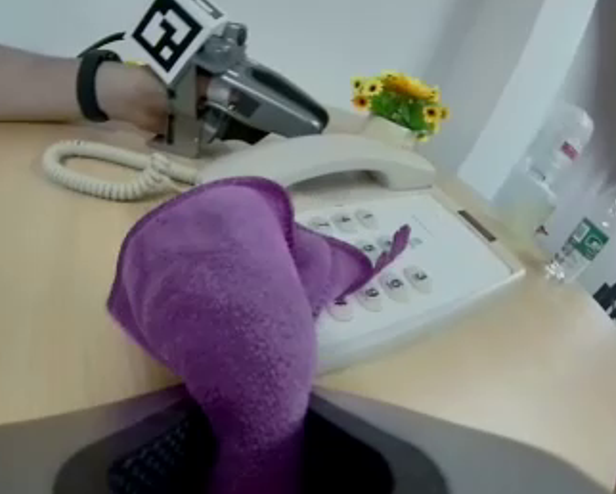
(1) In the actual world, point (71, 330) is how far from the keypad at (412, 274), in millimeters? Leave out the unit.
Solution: 186
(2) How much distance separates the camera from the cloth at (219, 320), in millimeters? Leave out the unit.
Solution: 81
